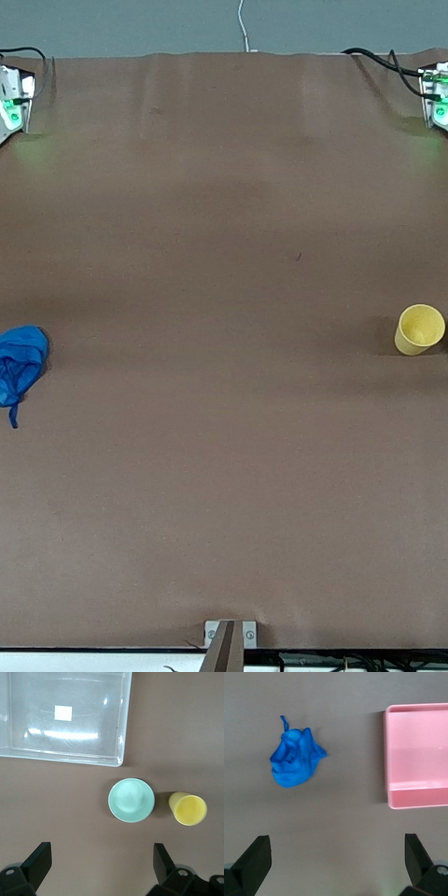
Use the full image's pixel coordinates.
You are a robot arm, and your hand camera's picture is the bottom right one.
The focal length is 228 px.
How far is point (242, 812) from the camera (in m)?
0.64
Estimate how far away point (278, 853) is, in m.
0.66
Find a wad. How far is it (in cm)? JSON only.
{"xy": [296, 758], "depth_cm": 58.0}
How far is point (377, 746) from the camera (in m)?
0.61
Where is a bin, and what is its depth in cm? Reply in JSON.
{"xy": [445, 797], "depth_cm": 58.0}
